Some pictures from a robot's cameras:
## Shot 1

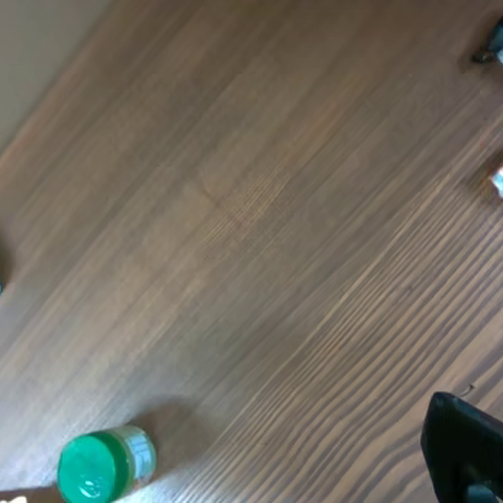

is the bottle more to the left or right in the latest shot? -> Left.
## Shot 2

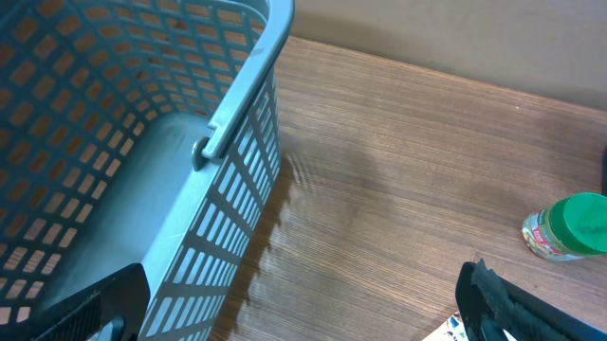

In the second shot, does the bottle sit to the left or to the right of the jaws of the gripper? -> Right.
